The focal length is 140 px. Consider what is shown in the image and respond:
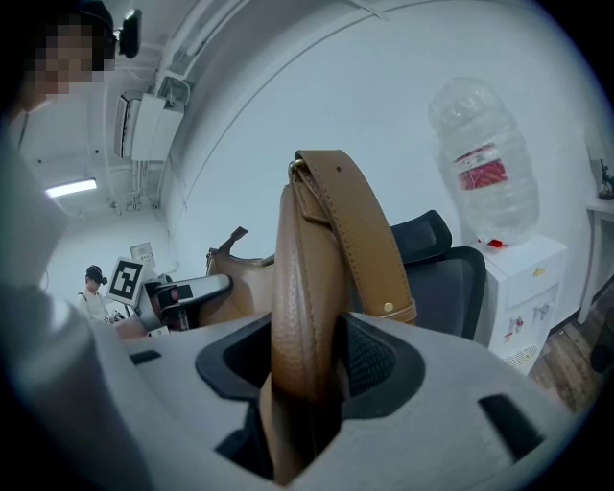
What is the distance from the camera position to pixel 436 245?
0.328 metres

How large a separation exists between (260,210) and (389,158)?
0.771 m

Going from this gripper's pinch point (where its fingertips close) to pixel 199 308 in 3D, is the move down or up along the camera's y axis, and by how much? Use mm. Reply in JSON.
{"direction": "down", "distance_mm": 43}

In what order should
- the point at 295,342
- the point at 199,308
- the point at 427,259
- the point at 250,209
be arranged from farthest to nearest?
1. the point at 250,209
2. the point at 427,259
3. the point at 199,308
4. the point at 295,342

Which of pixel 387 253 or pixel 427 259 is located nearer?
pixel 387 253

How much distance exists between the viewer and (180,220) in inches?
72.34

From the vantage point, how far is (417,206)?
1.580ft

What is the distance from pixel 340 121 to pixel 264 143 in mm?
480

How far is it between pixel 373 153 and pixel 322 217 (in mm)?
592

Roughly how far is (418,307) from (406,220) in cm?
33.1

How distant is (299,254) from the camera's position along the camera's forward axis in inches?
3.98

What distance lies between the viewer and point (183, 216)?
173.2 cm

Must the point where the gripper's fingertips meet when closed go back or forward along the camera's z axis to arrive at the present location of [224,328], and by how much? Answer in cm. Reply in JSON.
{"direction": "back", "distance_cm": 3.6}

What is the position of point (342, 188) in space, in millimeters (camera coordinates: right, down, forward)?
(29, -46, 116)

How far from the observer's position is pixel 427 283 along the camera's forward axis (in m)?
0.405

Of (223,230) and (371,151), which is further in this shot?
(223,230)

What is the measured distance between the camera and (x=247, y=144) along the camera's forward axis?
0.835 metres

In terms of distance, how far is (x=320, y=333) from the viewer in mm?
88

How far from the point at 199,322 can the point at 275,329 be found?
18.5 centimetres

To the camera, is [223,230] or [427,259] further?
[223,230]

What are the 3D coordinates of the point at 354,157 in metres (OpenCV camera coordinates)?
(0.197, -0.367, 0.562)

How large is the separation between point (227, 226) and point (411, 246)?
1258mm

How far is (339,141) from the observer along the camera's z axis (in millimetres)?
573

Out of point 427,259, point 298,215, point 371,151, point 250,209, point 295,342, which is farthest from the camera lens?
point 250,209

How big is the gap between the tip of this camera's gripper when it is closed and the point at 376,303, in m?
0.062

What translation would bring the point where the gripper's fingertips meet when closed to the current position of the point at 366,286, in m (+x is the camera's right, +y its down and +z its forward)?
(0.053, -0.018, 0.002)

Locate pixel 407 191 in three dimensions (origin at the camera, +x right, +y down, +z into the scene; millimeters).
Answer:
(387, -201, 490)
